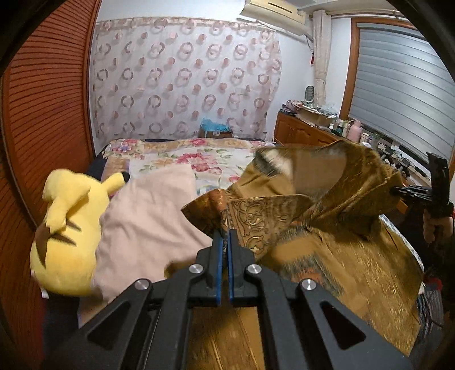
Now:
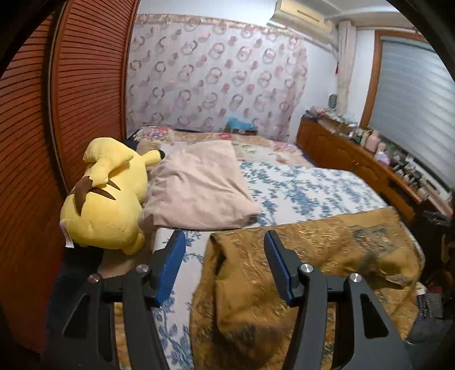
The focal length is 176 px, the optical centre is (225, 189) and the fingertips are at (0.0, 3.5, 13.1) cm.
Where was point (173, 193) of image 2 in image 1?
[117, 256]
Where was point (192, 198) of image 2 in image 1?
[138, 262]
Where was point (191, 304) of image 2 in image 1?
out of view
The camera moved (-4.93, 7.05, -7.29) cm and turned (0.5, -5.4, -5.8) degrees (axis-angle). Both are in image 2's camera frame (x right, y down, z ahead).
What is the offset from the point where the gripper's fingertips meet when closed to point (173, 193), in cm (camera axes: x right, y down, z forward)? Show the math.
In image 1: (117, 256)
Lens distortion: too large to triangulate
Depth by eye ~ 27.1 cm
Right of the camera ~ -8.4 cm
Down from the camera ~ 0.7 cm
From the fingertips = (right, down, depth) - fingertips = (-8.4, 0.7, 27.1) - (0.0, 3.5, 13.1) = (-8.4, -2.8, 14.0) cm
Between the fingers? no
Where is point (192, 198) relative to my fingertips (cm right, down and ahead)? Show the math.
In image 1: (138, 262)
Lens distortion: too large to triangulate
Depth by eye ~ 27.5 cm
Right of the camera ~ -5.4 cm
Down from the camera ~ 1.5 cm
From the fingertips = (right, down, depth) - fingertips = (-5.4, 1.5, 27.5) - (0.0, 3.5, 13.1) = (-5.4, -2.0, 14.4) cm
Between the fingers? no
